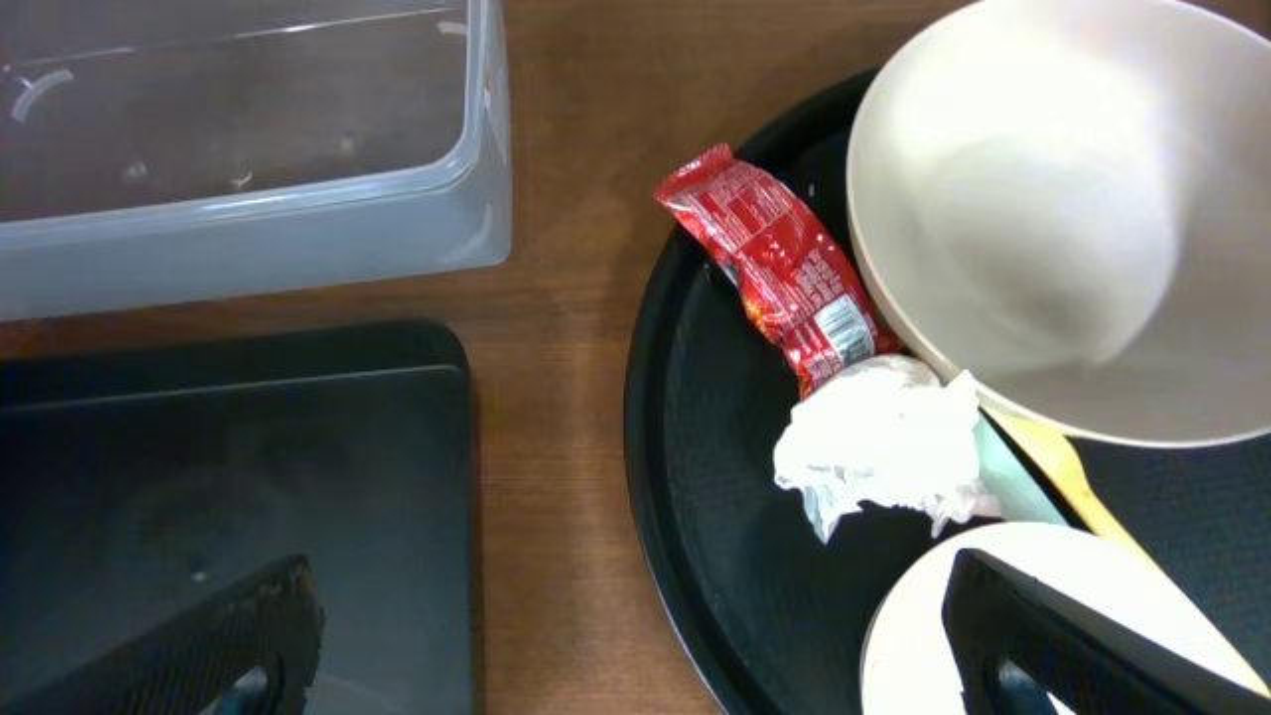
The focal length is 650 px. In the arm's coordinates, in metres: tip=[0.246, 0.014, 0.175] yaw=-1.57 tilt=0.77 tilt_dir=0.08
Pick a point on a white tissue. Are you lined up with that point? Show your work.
White tissue: at (876, 445)
Going straight down, the gripper lands at: (665, 573)
Error right in the image ≈ 0.082 m
Error up in the image ≈ 0.047 m
Image right, in the arm's axes = (cos(yaw), sin(yaw)) = (cos(-1.57), sin(-1.57)) = (0.001, -1.000)
Image up, in the arm's axes = (-sin(yaw), cos(yaw)) = (1.000, 0.001)
Move = error right · image right + error up · image up = 0.082 · (0.001, -1.000) + 0.047 · (1.000, 0.001) = (0.047, -0.082) m
New position = tip + move = (0.246, 0.014) + (0.047, -0.082) = (0.293, -0.068) m
Length of the move = √(0.047² + (-0.082)²) = 0.095 m
Lined up (within 0.02 m)? 0.095 ≥ 0.02, so no
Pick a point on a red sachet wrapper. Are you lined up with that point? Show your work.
Red sachet wrapper: at (761, 235)
Going straight down, the gripper lands at: (665, 573)
Error right in the image ≈ 0.041 m
Error up in the image ≈ 0.137 m
Image right, in the arm's axes = (cos(yaw), sin(yaw)) = (cos(-1.57), sin(-1.57)) = (0.001, -1.000)
Image up, in the arm's axes = (-sin(yaw), cos(yaw)) = (1.000, 0.001)
Move = error right · image right + error up · image up = 0.041 · (0.001, -1.000) + 0.137 · (1.000, 0.001) = (0.137, -0.041) m
New position = tip + move = (0.246, 0.014) + (0.137, -0.041) = (0.383, -0.027) m
Length of the move = √(0.137² + (-0.041)²) = 0.143 m
Lined up (within 0.02 m)? 0.143 ≥ 0.02, so no
